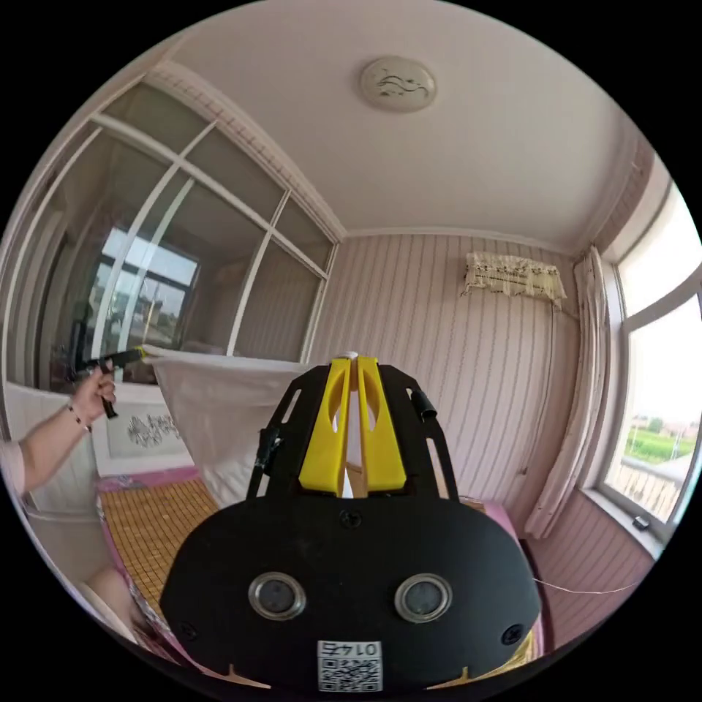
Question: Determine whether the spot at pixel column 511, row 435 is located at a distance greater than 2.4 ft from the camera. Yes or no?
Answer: Yes.

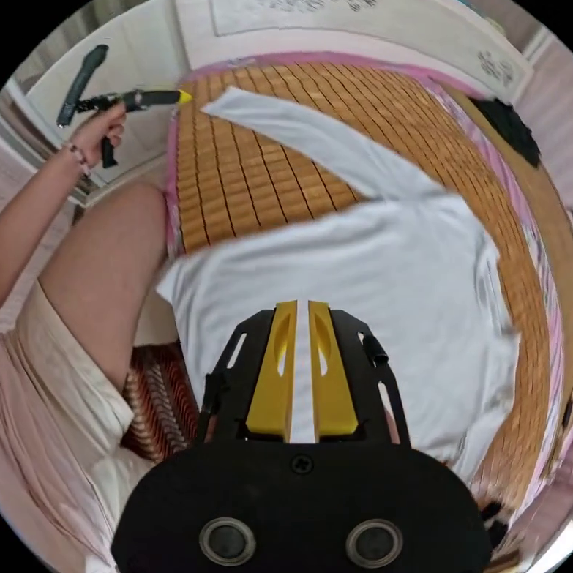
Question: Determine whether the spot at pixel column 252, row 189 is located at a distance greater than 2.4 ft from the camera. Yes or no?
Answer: No.

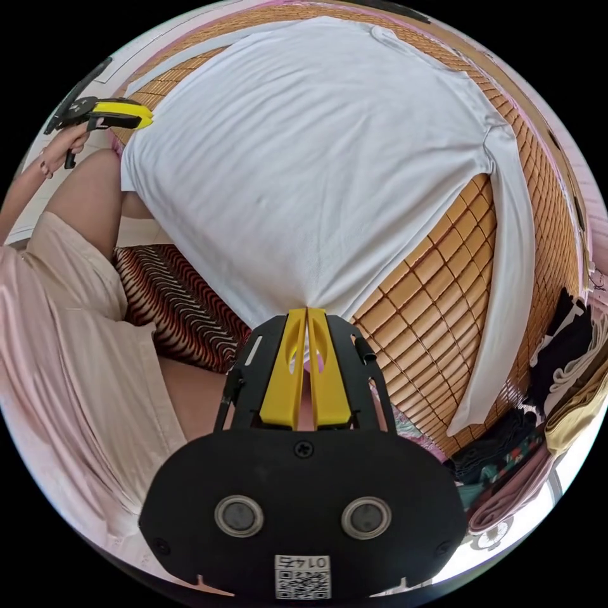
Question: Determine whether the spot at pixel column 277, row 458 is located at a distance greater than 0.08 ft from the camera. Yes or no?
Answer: Yes.

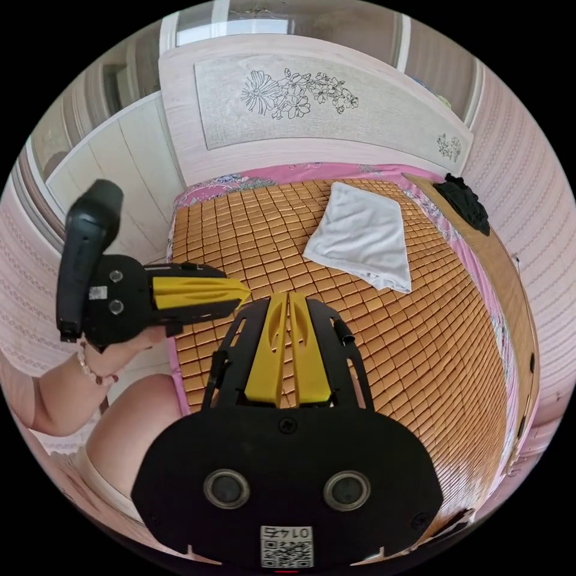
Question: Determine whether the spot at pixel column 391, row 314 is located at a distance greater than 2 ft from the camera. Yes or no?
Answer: No.

